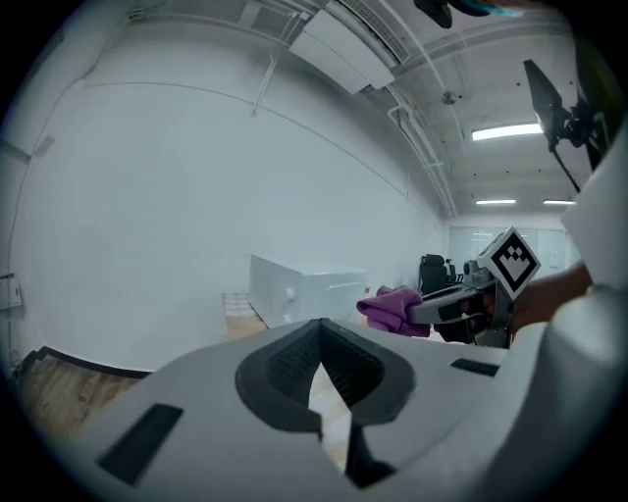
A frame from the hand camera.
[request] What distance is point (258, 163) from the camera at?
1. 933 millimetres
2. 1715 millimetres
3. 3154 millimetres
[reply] 1.
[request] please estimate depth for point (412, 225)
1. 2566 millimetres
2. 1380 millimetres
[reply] 1.
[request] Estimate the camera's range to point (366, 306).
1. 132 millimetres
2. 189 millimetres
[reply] 2.
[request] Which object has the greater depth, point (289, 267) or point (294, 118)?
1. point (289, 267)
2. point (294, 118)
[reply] 2.
